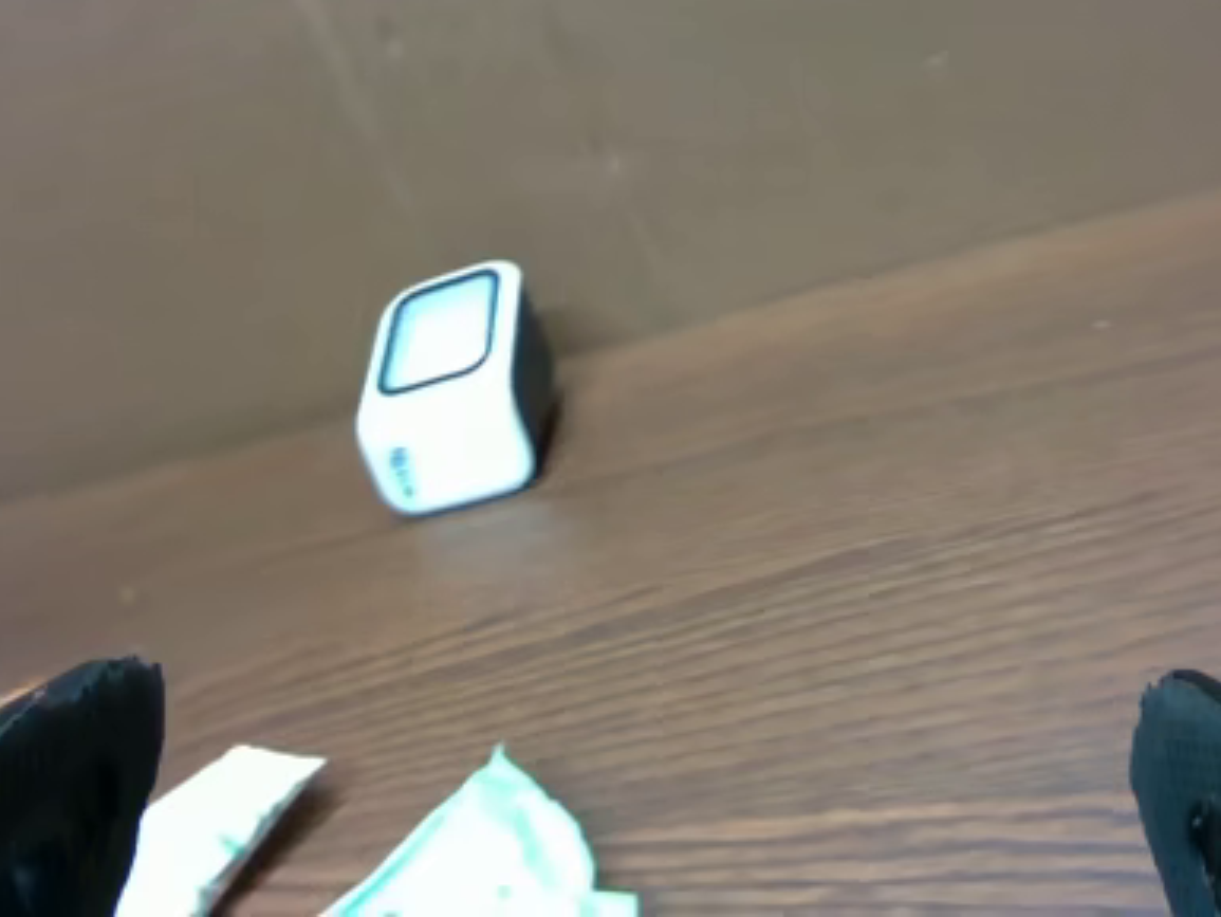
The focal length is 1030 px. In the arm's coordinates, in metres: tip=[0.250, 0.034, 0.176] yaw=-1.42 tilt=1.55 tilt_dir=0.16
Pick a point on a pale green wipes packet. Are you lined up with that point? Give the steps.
Pale green wipes packet: at (489, 858)
Where the gripper would land, going straight down: below the picture
Error right in the picture ≈ -0.110 m
Error up in the picture ≈ 0.133 m
Picture right, in the arm's axes = (cos(yaw), sin(yaw)) = (cos(-1.42), sin(-1.42)) = (0.150, -0.989)
Picture up, in the arm's axes = (-sin(yaw), cos(yaw)) = (0.989, 0.150)
Move = error right × picture right + error up × picture up = -0.110 × (0.150, -0.989) + 0.133 × (0.989, 0.150) = (0.115, 0.129) m
Goal = tip + move = (0.250, 0.034) + (0.115, 0.129) = (0.365, 0.163) m
Distance to move = √(0.115² + 0.129²) = 0.173 m
Lined up (within 0.02 m)? 0.173 ≥ 0.02, so no
